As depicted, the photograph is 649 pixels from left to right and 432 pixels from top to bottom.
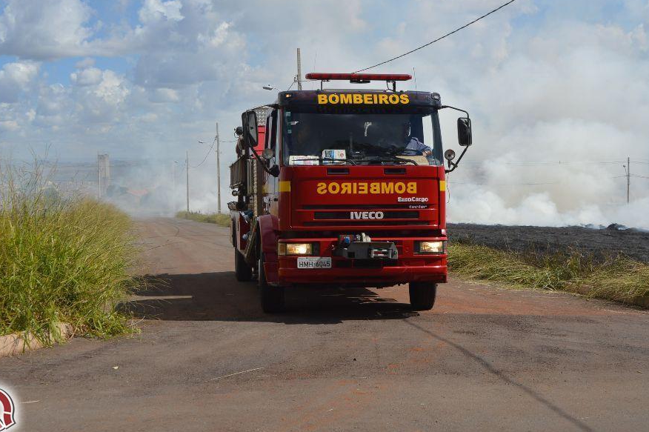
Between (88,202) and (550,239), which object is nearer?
(88,202)

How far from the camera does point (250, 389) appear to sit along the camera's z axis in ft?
19.3

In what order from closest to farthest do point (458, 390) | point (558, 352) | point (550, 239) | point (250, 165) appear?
point (458, 390)
point (558, 352)
point (250, 165)
point (550, 239)

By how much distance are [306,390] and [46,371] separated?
251cm

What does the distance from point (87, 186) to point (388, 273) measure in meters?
6.36

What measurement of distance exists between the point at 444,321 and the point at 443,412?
13.7ft

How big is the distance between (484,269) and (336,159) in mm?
6306

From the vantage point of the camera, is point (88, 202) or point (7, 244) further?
point (88, 202)

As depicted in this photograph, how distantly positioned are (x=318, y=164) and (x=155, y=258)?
1163cm

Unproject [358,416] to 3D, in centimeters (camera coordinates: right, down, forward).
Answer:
(25, 146, 513)

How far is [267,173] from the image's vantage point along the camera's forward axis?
10.1 metres

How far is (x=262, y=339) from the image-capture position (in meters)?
8.16

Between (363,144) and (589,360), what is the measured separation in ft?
13.1

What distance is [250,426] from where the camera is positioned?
4.88m

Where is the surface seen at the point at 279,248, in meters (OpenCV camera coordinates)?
(-0.58, 0.42, 9.17)

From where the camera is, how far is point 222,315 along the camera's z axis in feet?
32.8

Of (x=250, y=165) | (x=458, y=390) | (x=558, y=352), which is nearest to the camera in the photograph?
(x=458, y=390)

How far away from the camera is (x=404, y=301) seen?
37.3 feet

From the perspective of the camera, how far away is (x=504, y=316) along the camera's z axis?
9.68 m

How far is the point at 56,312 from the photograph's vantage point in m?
7.85

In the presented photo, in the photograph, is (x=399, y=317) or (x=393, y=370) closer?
(x=393, y=370)

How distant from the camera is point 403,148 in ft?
31.2

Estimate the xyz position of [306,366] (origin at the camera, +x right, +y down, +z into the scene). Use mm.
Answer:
(-175, 1443, 6745)
